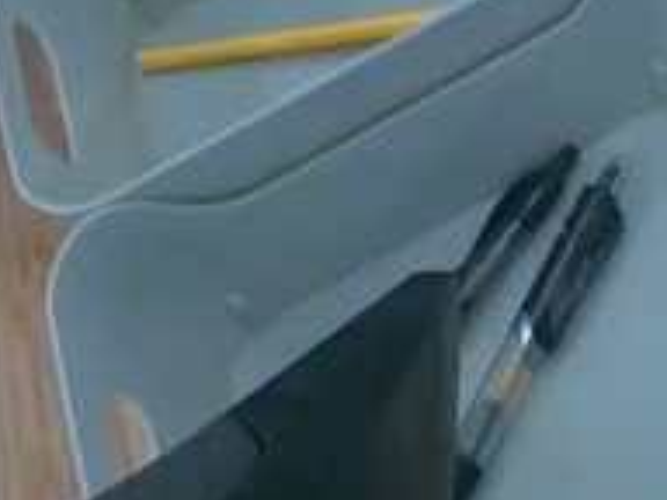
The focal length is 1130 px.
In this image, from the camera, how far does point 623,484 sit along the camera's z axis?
0.298 meters

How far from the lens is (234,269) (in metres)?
0.340

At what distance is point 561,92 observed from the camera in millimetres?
323

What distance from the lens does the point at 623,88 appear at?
0.330m

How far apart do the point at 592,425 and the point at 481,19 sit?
0.114 m

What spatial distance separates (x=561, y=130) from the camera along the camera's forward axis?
0.336 meters

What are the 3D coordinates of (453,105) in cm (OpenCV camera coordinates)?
(3.4, -4.1, 31.7)

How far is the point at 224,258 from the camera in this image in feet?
1.103

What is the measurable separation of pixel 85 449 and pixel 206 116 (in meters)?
0.163

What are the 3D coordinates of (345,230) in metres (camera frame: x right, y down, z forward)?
(0.005, -0.006, 0.346)

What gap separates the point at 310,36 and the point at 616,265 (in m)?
0.144

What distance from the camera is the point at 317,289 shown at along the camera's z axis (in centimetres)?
36.1

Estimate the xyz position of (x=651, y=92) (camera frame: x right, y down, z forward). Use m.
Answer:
(0.097, -0.048, 0.334)

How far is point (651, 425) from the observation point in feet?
0.988

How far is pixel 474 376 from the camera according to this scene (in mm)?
329
